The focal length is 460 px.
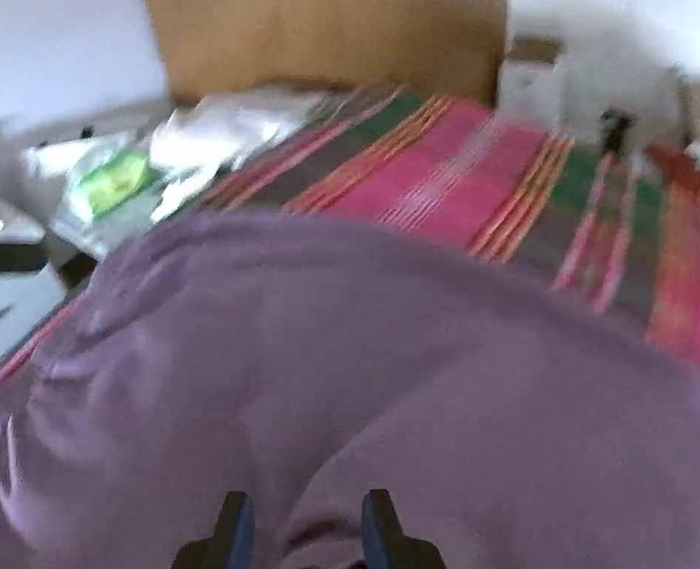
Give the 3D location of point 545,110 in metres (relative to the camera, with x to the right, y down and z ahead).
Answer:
(0.534, -0.502, 1.116)

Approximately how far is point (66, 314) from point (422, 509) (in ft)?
0.927

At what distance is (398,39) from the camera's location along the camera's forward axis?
2.622ft

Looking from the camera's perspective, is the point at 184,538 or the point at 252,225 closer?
the point at 184,538

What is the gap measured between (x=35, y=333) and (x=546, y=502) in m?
0.349

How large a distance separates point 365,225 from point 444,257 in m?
0.059

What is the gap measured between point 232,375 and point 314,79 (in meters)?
0.895

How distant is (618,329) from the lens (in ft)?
0.841

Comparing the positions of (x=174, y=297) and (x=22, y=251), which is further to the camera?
(x=174, y=297)

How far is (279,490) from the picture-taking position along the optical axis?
7.12 inches

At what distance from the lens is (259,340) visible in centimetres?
24.5

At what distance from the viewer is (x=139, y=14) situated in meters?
1.076

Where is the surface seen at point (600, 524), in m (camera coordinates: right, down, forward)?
(0.115, 0.098, 0.160)

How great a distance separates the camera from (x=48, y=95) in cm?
96.6

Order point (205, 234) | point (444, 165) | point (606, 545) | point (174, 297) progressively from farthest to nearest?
1. point (444, 165)
2. point (205, 234)
3. point (174, 297)
4. point (606, 545)

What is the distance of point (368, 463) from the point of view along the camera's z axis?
183mm

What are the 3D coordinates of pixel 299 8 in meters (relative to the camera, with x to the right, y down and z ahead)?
(-0.089, -0.604, 0.851)

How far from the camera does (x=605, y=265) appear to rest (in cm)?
30.3

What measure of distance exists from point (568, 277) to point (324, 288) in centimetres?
16.8

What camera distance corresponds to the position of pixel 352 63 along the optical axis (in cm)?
88.2

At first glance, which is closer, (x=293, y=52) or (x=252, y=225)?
(x=252, y=225)

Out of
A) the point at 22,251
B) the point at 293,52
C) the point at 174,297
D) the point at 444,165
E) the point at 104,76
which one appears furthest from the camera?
the point at 104,76

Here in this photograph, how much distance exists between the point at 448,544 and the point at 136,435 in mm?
158
